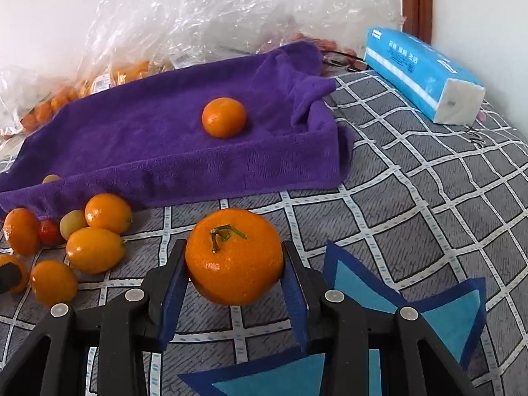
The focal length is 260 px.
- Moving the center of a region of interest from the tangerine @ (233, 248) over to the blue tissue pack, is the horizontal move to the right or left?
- right
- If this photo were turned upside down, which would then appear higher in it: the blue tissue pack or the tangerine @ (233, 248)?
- the tangerine
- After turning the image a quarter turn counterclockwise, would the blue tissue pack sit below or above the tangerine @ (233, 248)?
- above
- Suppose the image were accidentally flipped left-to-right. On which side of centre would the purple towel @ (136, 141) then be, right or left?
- right
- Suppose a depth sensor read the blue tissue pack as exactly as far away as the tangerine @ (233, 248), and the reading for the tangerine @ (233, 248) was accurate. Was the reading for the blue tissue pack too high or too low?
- too low
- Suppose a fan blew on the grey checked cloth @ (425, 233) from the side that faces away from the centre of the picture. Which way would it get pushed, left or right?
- left
